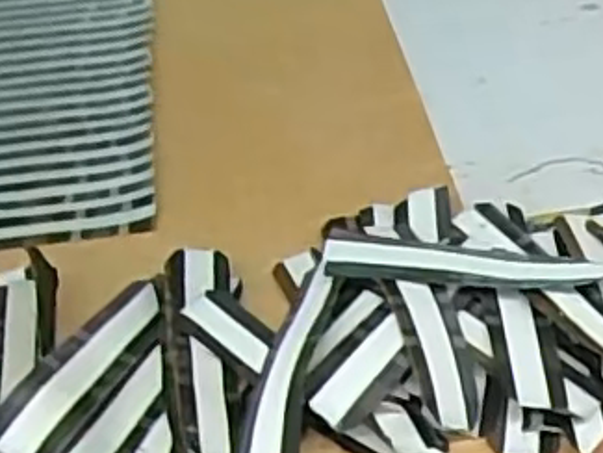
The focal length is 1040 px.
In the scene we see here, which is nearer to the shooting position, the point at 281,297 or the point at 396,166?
the point at 281,297

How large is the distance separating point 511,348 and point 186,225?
19.5 centimetres

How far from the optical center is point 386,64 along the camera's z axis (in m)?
0.678

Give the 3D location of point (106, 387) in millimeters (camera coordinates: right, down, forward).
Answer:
(-86, 71, 466)

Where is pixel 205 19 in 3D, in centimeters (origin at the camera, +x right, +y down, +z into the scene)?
(-6.7, -14.5, 74.1)

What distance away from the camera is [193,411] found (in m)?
0.448

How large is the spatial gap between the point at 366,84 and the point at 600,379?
0.272 m

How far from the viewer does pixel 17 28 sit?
2.427 ft

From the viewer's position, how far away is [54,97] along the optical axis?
67.5 centimetres

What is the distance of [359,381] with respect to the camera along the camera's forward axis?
0.455 metres

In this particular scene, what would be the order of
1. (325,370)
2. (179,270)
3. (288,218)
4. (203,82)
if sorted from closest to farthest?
(325,370), (179,270), (288,218), (203,82)

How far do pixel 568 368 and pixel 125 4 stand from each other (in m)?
0.438

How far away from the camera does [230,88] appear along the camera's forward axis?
0.651 metres

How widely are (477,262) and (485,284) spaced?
0.014 metres

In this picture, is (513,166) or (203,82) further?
(203,82)

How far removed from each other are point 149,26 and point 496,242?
1.041ft

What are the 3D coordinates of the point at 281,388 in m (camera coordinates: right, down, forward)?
(-0.009, 0.071, 0.457)

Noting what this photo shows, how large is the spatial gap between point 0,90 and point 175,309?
26.7 cm

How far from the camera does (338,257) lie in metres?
0.513

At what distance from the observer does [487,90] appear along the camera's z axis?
0.649 meters

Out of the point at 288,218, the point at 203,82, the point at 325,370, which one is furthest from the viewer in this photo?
the point at 203,82

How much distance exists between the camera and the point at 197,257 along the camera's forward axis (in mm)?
532

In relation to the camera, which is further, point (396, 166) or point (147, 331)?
point (396, 166)
